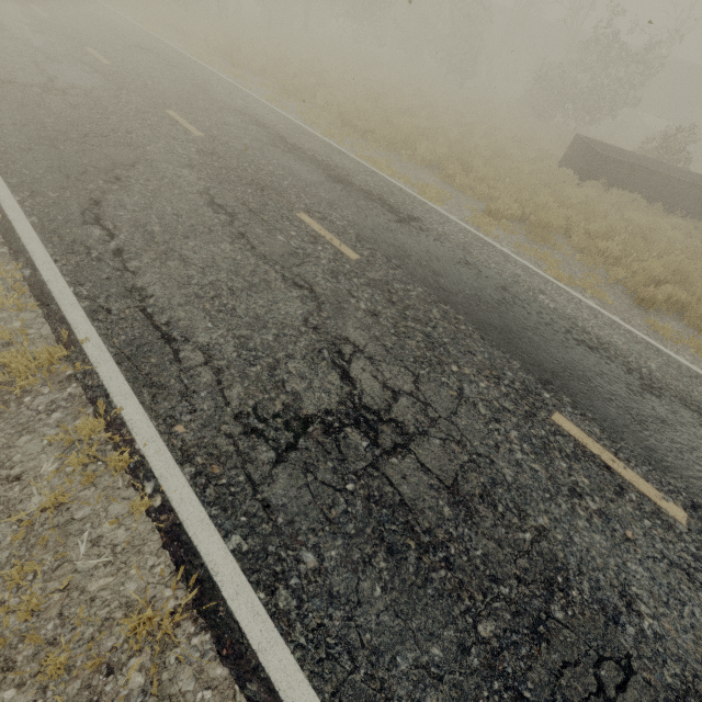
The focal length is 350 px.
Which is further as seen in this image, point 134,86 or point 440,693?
point 134,86

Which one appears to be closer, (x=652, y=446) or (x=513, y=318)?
(x=652, y=446)

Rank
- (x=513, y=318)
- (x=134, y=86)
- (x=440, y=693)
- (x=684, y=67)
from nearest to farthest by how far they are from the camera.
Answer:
1. (x=440, y=693)
2. (x=513, y=318)
3. (x=134, y=86)
4. (x=684, y=67)

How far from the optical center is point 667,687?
2.54 meters

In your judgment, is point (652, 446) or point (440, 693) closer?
point (440, 693)

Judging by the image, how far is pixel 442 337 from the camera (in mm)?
4680

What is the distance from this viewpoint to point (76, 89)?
776 cm

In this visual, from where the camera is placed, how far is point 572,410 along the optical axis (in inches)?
168

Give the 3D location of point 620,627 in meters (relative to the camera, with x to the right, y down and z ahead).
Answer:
(2.10, 2.16, 2.73)

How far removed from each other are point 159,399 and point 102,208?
11.6ft

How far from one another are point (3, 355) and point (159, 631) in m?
2.82

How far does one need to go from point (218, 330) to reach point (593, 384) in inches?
193

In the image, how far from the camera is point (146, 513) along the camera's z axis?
2.71m

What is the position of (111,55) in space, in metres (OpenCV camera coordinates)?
(-6.90, -8.51, 10.11)

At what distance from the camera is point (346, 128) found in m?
11.3

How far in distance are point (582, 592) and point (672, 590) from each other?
910 mm

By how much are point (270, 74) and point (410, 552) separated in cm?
1710

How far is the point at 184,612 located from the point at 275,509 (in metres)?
0.85

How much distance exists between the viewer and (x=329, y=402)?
360cm

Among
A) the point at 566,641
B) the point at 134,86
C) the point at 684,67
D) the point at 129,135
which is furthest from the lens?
the point at 684,67

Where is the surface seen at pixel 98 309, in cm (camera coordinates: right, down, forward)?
(-275, -45, 381)

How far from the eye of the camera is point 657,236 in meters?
10.2

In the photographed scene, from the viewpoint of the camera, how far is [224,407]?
332 cm
